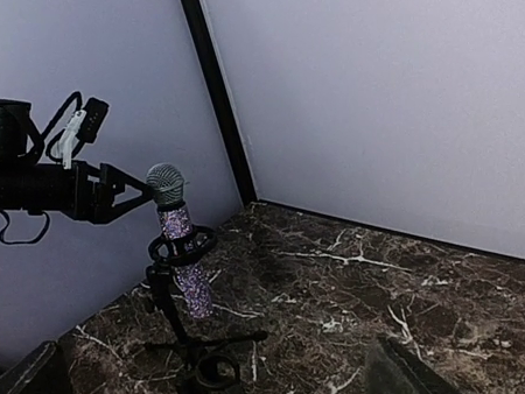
Q: On a round trip from its current spot to the lilac rhinestone-covered microphone near (163, 177) and back, does the gripper's return leg head left in the camera view?
A: no
Q: To drag the lilac rhinestone-covered microphone near (163, 177) toward the centre of the photo, which way should it be pulled, left or right?
A: right
